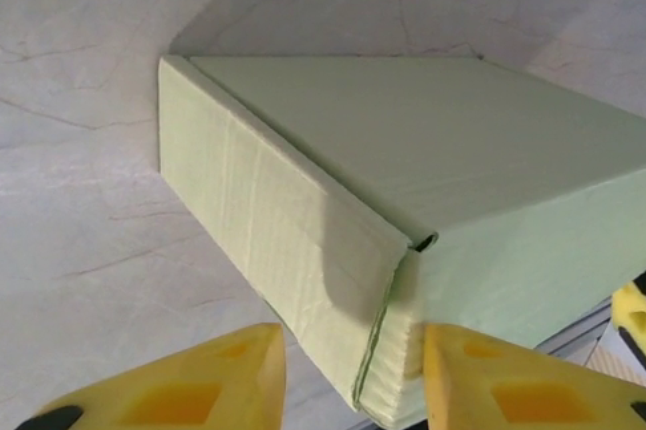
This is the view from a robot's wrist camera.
To center the paper box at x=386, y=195 on the tool axis, the gripper moves 0.6 centimetres right and 2.5 centimetres up.
